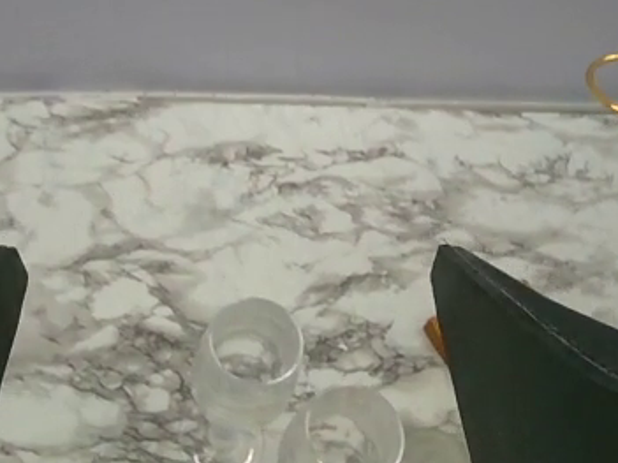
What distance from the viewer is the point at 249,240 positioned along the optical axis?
2.232 ft

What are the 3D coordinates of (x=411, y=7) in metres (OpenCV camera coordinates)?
(0.111, -0.244, 0.745)

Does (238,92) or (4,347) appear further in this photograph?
(238,92)

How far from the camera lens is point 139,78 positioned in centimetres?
75.5

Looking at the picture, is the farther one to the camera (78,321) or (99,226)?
(99,226)

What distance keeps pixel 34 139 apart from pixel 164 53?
16.7 centimetres

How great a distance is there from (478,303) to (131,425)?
48.4cm

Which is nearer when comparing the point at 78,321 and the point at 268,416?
the point at 268,416

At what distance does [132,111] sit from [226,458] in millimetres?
387

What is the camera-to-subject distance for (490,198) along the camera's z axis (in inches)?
30.86

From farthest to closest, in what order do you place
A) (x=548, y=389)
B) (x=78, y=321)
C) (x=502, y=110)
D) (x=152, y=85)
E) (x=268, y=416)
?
(x=502, y=110)
(x=152, y=85)
(x=78, y=321)
(x=268, y=416)
(x=548, y=389)

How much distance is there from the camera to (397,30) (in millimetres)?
769

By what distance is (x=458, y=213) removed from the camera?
759 millimetres

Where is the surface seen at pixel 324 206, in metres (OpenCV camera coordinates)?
(0.015, -0.027, 0.725)

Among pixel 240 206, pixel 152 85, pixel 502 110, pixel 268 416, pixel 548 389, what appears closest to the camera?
pixel 548 389

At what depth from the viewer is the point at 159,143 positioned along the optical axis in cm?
72.7

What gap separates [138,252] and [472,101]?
1.545 ft

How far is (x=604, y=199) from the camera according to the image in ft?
2.69

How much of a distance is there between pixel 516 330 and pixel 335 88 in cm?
74.4

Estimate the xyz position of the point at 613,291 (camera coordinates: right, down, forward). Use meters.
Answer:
(0.314, 0.060, 0.743)

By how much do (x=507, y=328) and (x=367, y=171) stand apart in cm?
66.1

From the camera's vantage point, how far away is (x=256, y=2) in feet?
2.29

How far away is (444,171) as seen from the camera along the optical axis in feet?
2.59
